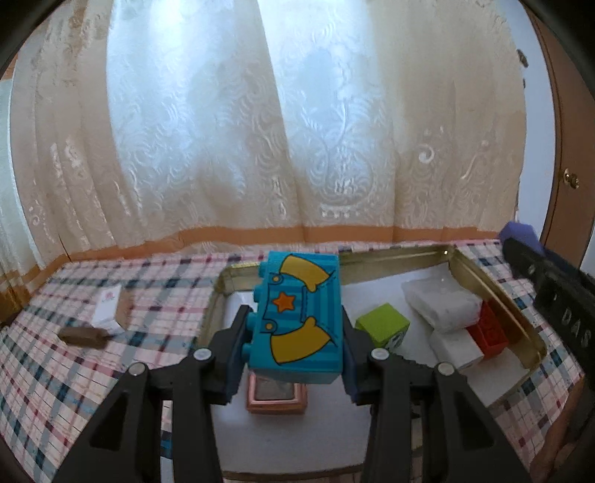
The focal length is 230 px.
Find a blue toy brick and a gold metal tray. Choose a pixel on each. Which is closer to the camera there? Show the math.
Blue toy brick: at (296, 326), depth ~ 9.4 cm
Gold metal tray: at (364, 265), depth ~ 25.7 cm
Compare the depths: 9.4 < 25.7
Answer: blue toy brick
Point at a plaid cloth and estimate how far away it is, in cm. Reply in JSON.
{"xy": [168, 312], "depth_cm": 25.1}
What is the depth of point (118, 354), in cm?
18.6
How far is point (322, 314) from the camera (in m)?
0.098
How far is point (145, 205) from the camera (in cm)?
31.9
